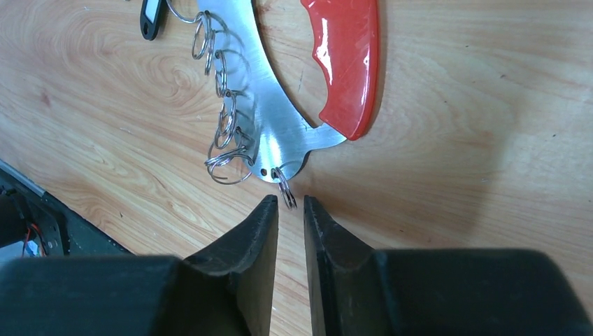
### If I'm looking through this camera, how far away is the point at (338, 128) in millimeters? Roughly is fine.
roughly 128 millimeters

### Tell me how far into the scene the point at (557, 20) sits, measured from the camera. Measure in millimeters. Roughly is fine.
roughly 88 millimeters

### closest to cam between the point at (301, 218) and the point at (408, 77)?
the point at (408, 77)

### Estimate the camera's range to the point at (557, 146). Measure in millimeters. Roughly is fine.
roughly 95 millimeters

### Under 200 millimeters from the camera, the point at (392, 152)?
yes

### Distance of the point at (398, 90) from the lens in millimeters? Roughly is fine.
roughly 116 millimeters

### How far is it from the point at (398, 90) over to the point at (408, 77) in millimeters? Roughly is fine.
roughly 6 millimeters

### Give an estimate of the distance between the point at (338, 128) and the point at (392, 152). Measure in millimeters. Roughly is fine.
roughly 25 millimeters

